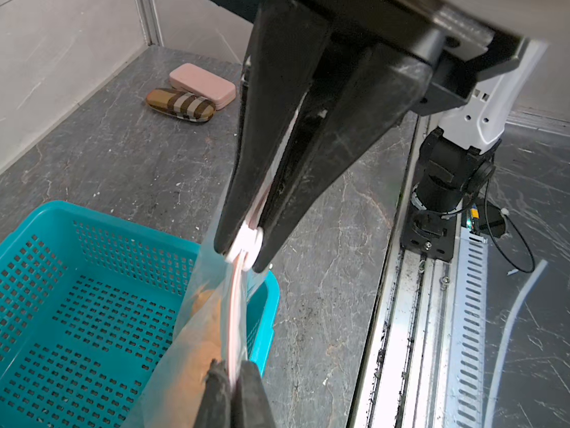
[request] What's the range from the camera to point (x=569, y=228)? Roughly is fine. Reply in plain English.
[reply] Maybe 590 millimetres.
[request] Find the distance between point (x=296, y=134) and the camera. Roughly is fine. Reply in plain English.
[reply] 111 millimetres, roughly.
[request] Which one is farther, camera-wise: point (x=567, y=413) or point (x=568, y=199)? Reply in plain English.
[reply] Point (x=568, y=199), by depth.
